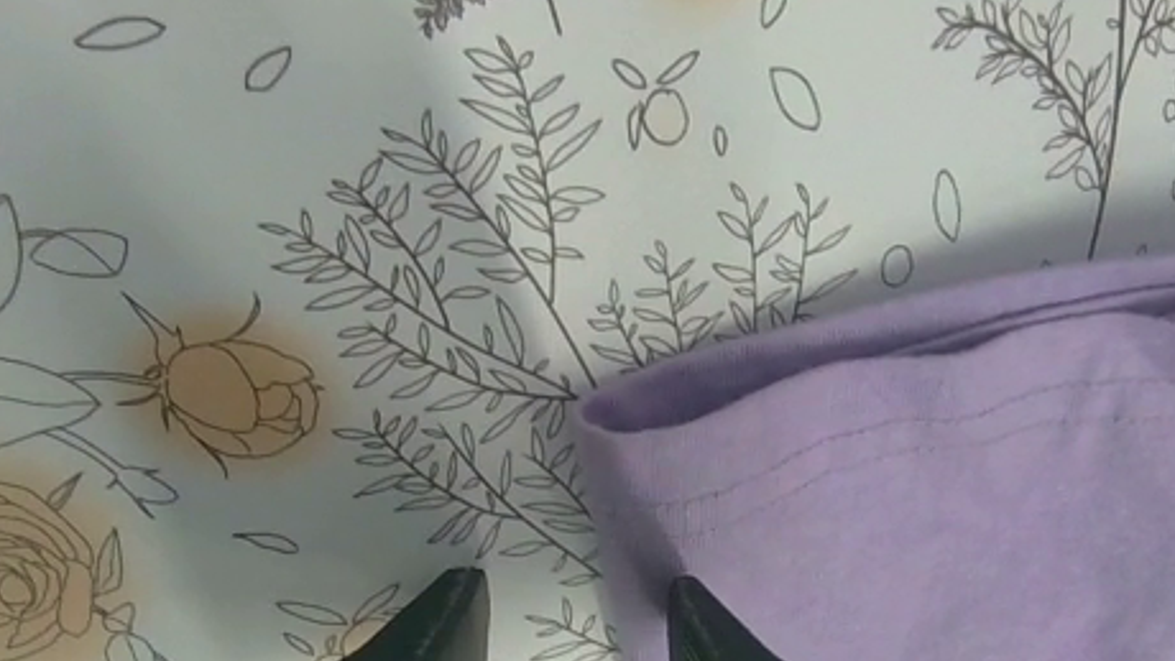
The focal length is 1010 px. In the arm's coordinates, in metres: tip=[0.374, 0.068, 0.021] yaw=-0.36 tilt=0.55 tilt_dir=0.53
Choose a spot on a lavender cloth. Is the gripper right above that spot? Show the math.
Lavender cloth: at (1066, 516)
Where the gripper would land: (552, 573)
Gap right in the picture ~ 0.092 m
Gap up in the picture ~ -0.003 m
Picture right, in the arm's axes = (cos(yaw), sin(yaw)) = (cos(-0.36), sin(-0.36)) = (0.936, -0.352)
Picture up, in the arm's axes = (-sin(yaw), cos(yaw)) = (0.352, 0.936)
Move = gap right * picture right + gap up * picture up = 0.092 * (0.936, -0.352) + (-0.003) * (0.352, 0.936) = (0.085, -0.035) m
New position = tip + move = (0.374, 0.068) + (0.085, -0.035) = (0.459, 0.033) m
Length of the move = sqrt(0.085**2 + (-0.035)**2) = 0.092 m
Lined up (within 0.02 m)? 0.092 >= 0.02, so no
